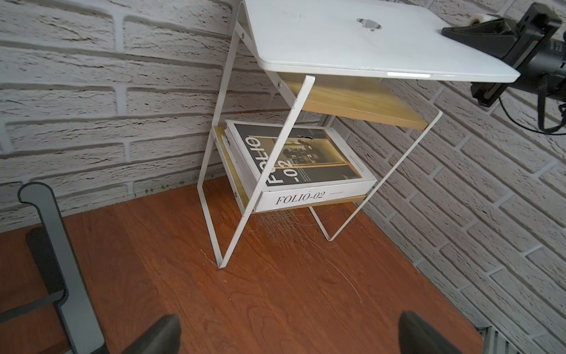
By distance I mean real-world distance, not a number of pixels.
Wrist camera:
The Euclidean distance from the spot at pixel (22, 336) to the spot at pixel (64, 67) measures 12.8 inches.
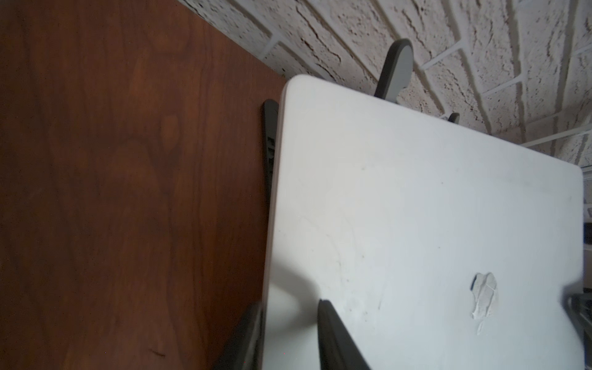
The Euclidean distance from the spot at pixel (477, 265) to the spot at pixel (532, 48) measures 13.1 inches.
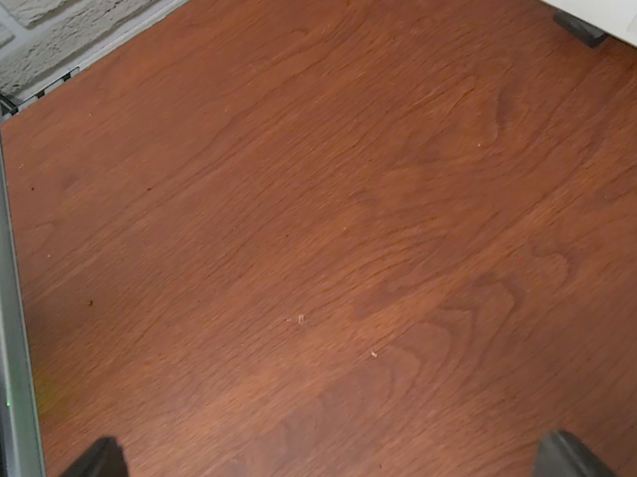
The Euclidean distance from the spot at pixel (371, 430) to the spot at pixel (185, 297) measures 5.6 inches.
